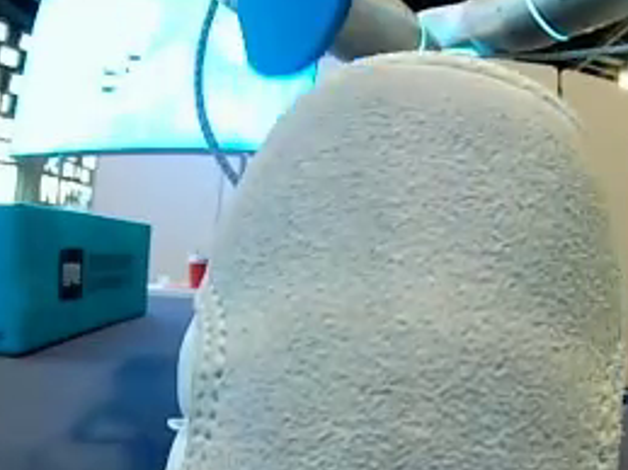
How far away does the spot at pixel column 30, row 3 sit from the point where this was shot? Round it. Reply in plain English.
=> The z-distance from the camera to the spot at pixel column 30, row 3 is 4.7 m.
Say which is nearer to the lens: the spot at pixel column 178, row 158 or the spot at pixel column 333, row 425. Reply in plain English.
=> In the depth comparison of the spot at pixel column 178, row 158 and the spot at pixel column 333, row 425, the closer one is the spot at pixel column 333, row 425.
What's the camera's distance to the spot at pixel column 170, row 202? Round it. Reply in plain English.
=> The distance from the camera to the spot at pixel column 170, row 202 is 2.6 m.
